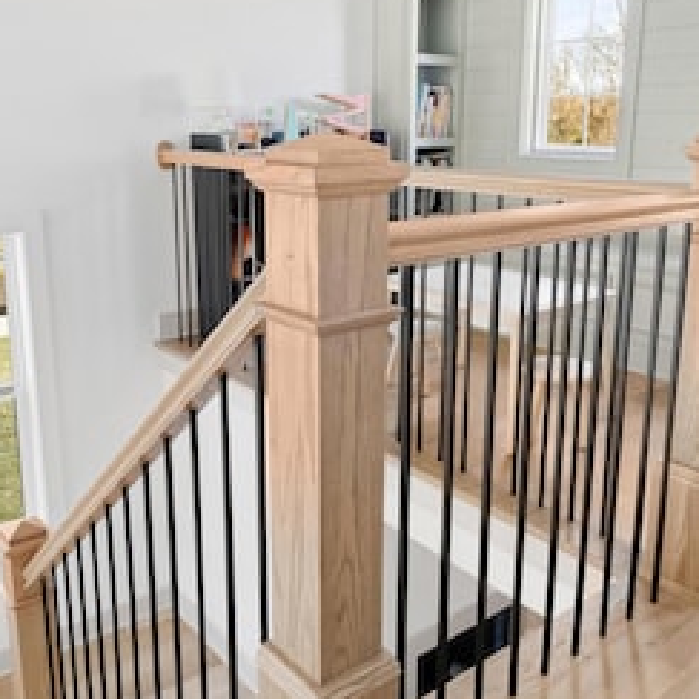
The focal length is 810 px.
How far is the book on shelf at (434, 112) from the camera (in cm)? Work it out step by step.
Endpoints: (434, 83), (433, 140)
Real size ≈ 31.6 cm
Size in pixels = √((434 − 433)² + (140 − 83)²) = 57 px
Depth = focal length × real size / size in pixels = 810 × 31.6 / 57 = 449.1 cm
